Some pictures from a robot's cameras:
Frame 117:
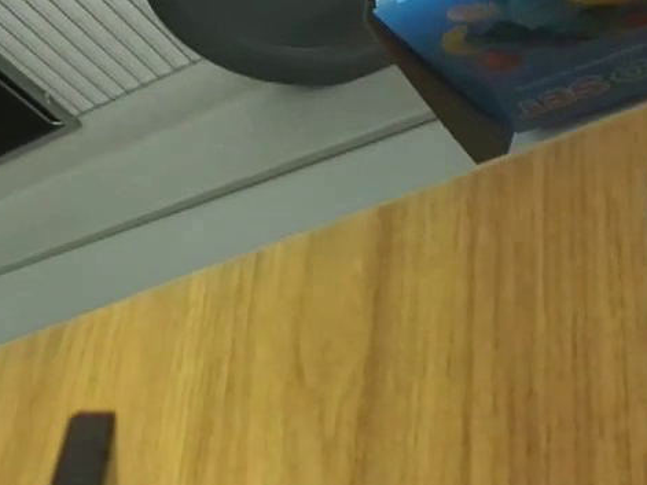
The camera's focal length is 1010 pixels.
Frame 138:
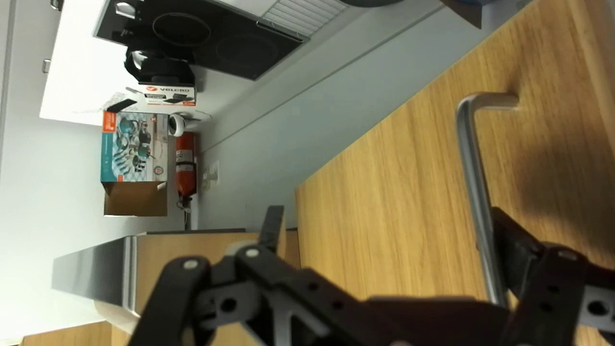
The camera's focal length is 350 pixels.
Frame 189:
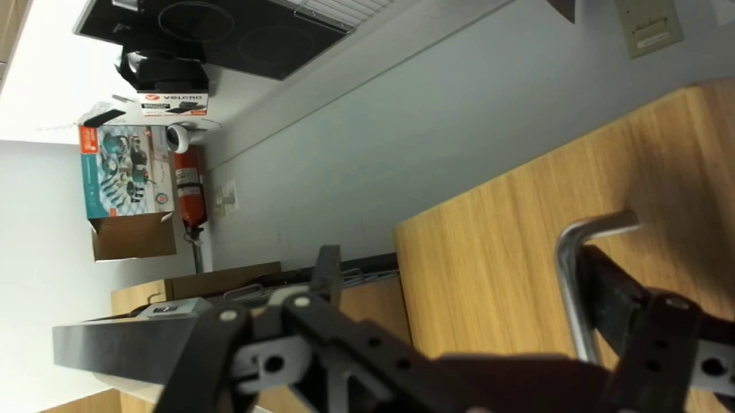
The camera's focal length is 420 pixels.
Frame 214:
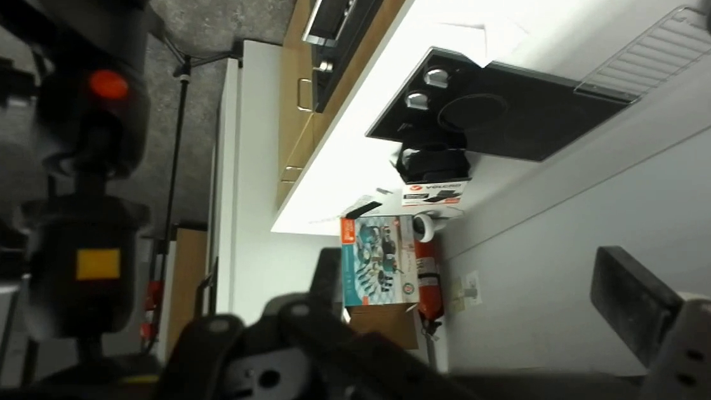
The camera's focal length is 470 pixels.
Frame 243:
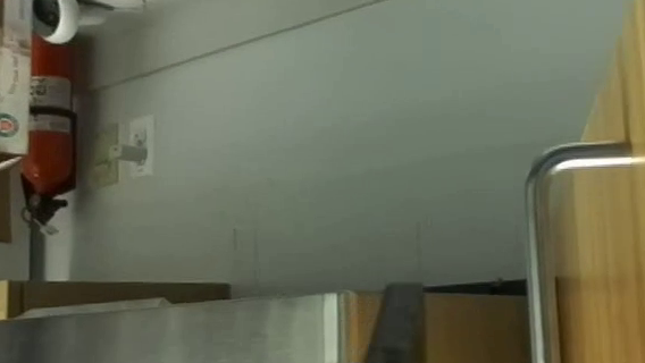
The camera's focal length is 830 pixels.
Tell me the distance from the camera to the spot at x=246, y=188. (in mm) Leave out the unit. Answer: 1434
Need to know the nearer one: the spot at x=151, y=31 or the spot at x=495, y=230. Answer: spot at x=495, y=230
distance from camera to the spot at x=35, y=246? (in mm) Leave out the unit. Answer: 1781
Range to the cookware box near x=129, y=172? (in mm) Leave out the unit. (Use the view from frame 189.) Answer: 1329
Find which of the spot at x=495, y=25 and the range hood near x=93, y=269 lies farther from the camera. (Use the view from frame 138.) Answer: spot at x=495, y=25
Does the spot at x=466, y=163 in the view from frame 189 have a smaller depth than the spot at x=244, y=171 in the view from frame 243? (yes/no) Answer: Yes
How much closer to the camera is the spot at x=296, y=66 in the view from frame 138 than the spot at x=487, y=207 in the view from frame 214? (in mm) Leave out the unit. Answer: 339
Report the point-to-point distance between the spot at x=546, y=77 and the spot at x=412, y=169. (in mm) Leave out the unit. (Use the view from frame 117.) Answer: 170
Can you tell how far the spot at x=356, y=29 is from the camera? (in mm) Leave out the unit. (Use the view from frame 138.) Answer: 963
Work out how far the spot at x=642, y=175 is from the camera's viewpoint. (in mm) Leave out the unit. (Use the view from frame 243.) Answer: 200
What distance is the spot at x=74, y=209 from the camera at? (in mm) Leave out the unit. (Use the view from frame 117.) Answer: 1062
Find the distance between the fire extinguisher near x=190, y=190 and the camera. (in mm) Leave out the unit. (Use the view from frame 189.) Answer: 1620
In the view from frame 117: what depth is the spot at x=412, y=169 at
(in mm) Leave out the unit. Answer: 829
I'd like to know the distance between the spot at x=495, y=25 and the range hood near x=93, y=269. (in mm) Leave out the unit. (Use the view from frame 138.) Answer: 823
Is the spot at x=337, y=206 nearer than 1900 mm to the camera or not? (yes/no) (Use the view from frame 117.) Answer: Yes
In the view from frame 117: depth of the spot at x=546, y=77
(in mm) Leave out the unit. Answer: 681
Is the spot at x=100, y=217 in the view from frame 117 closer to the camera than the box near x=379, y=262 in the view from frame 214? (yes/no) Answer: Yes
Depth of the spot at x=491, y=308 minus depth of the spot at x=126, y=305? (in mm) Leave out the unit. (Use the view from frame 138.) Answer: -289
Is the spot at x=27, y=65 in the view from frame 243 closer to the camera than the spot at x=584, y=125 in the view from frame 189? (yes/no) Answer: No
